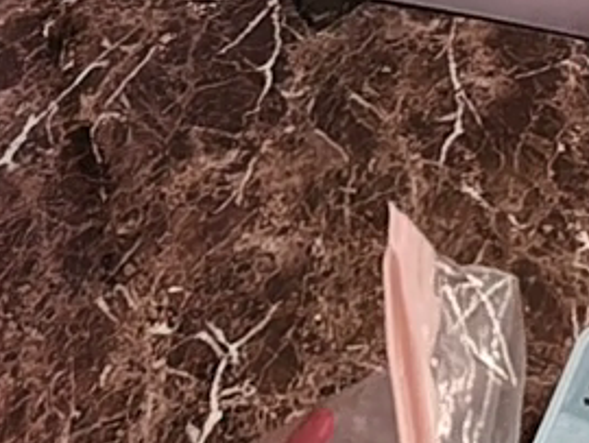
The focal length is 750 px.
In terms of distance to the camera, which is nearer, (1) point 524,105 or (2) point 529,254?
(2) point 529,254

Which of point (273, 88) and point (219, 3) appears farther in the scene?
point (219, 3)

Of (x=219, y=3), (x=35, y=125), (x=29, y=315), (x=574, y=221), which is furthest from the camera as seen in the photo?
(x=219, y=3)

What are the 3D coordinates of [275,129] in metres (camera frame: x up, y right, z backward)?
(0.071, -0.015, -0.584)

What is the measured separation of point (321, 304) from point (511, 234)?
14.7cm

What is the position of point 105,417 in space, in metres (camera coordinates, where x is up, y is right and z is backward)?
(-0.116, -0.115, -0.429)

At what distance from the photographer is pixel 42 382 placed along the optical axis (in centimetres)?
44.4

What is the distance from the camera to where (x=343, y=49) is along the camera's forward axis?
0.651m

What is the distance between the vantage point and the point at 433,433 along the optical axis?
0.341 feet

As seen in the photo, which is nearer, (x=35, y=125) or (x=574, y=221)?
(x=574, y=221)

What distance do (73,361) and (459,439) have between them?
1.268 ft

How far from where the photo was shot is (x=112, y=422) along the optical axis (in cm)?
42.8

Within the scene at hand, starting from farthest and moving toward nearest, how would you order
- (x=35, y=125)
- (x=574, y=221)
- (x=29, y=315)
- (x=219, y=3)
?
(x=219, y=3)
(x=35, y=125)
(x=574, y=221)
(x=29, y=315)

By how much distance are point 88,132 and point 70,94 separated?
0.053m

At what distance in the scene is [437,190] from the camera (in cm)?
54.2

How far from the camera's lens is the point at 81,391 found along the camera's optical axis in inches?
17.34

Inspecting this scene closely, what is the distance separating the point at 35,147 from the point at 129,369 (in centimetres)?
22.0

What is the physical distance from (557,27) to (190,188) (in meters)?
0.432

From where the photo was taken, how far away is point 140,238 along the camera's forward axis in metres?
0.516

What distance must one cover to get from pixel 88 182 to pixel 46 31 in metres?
0.211

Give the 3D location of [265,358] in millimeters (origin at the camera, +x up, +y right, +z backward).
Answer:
(-84, -19, -455)

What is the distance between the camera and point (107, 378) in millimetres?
447

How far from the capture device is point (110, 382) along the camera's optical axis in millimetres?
445
